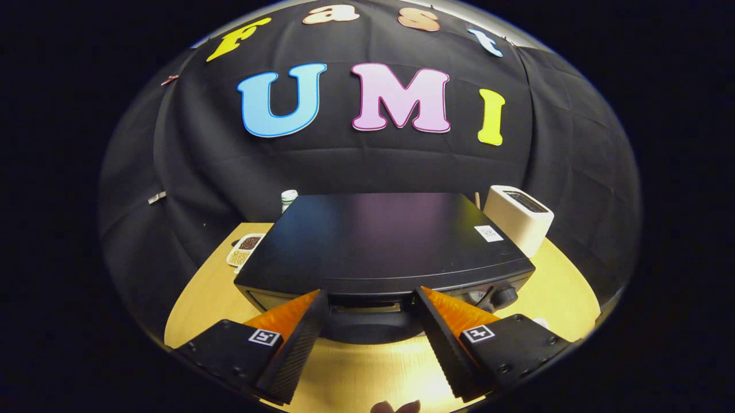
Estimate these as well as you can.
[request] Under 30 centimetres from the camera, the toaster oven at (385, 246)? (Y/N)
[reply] Y
